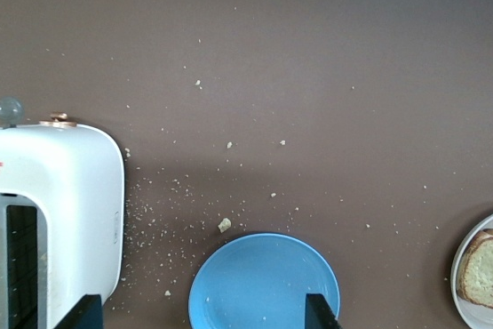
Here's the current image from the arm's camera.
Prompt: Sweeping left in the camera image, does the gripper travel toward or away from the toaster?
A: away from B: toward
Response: B: toward

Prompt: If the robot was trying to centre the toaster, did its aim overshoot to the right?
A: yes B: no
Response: A: yes

